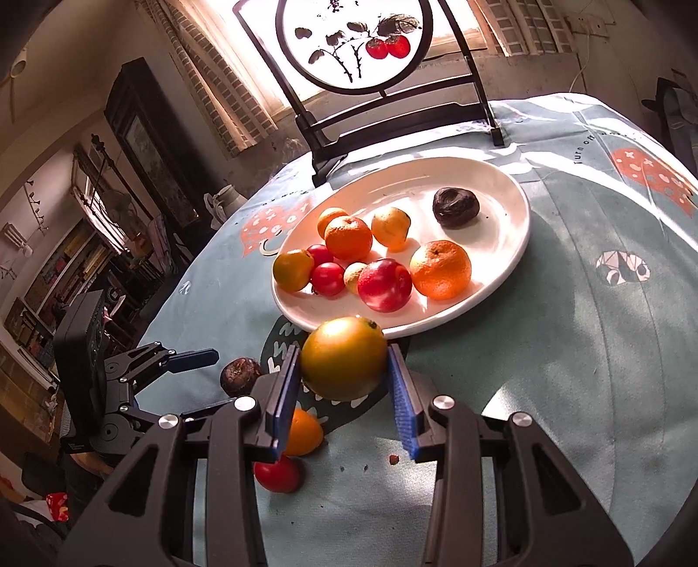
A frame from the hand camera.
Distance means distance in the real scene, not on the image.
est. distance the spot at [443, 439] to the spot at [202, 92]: 139 centimeters
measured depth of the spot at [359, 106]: 42 centimeters
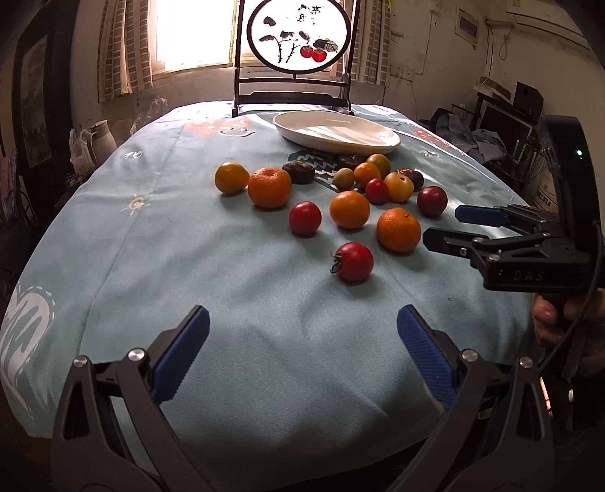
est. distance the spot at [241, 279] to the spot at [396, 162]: 35 centimeters
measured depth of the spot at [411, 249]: 20 centimeters
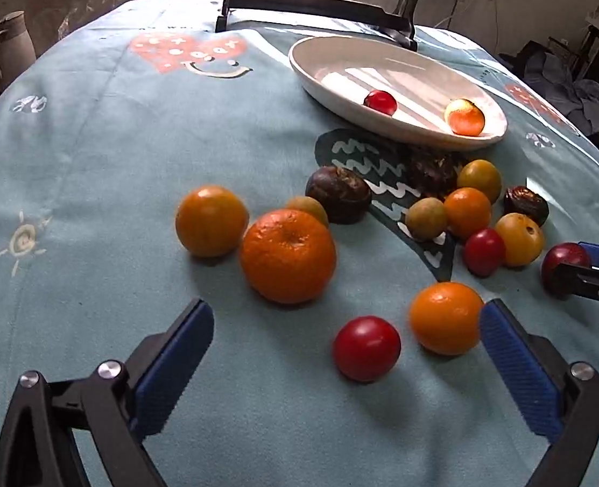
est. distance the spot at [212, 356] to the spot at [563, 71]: 152 centimeters
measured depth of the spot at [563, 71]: 89 centimeters
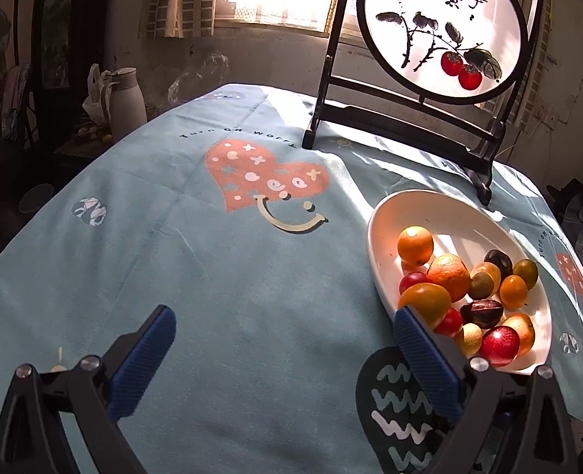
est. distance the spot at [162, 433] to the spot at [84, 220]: 21 centimeters
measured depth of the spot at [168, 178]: 28 centimeters
